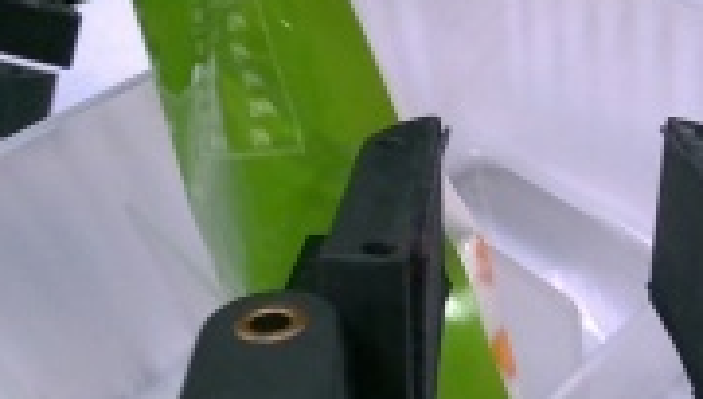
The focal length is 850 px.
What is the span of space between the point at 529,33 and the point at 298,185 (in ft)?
0.54

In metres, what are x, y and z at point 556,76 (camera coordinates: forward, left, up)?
(0.283, -0.070, 0.042)

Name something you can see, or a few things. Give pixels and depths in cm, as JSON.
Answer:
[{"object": "container", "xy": [572, 44], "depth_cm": 26.9}, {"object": "bag", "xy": [240, 64], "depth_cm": 14.5}]

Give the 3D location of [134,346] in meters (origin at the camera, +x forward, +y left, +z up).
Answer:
(0.279, 0.066, -0.045)

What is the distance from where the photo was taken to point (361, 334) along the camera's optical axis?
77 mm

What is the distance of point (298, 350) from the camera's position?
69 mm

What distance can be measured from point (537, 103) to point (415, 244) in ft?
0.76

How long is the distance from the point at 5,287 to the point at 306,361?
0.656ft

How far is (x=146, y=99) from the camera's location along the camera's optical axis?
0.25 m

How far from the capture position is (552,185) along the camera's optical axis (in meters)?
0.31

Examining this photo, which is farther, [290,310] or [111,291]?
[111,291]

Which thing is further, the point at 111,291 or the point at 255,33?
the point at 111,291

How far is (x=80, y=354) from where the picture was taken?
26.9cm

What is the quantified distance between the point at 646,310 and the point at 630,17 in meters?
0.09

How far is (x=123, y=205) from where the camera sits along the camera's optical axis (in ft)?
0.84

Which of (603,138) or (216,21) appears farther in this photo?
(603,138)

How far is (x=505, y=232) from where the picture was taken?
11.78 inches

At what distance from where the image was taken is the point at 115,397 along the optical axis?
28.2cm
